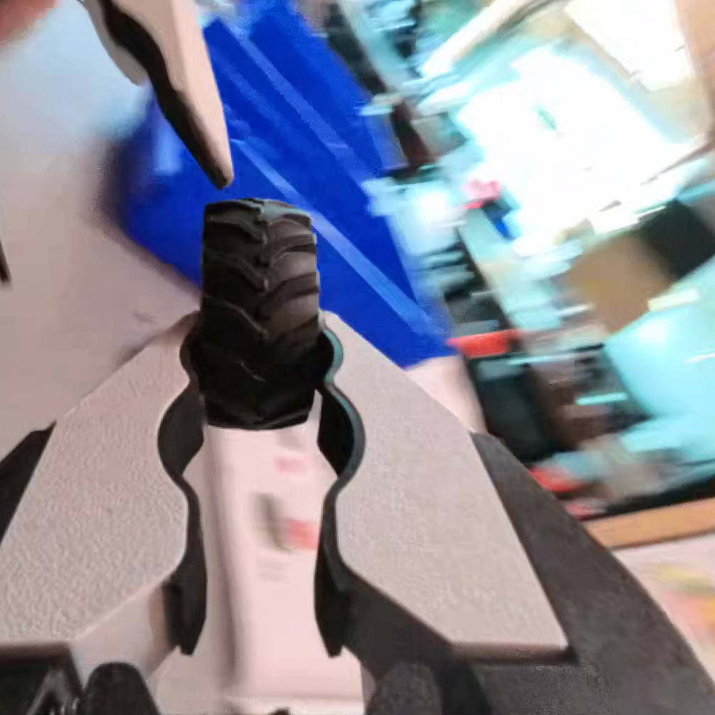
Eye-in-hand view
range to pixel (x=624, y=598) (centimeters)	7.4
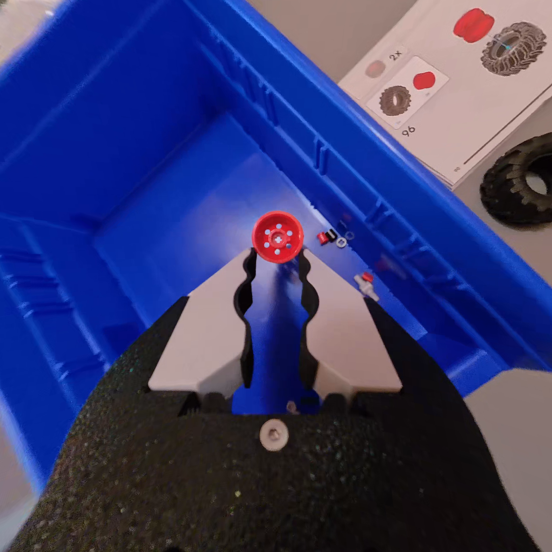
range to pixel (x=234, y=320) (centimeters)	8.4
